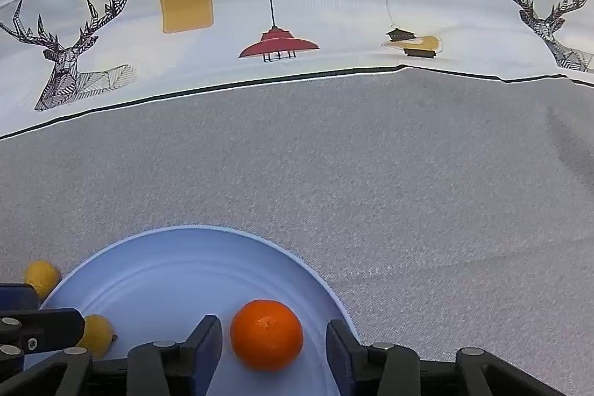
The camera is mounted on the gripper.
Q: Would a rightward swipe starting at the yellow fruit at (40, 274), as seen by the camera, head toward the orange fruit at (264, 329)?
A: yes
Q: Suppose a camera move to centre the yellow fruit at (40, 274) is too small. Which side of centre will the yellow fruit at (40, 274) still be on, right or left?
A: left
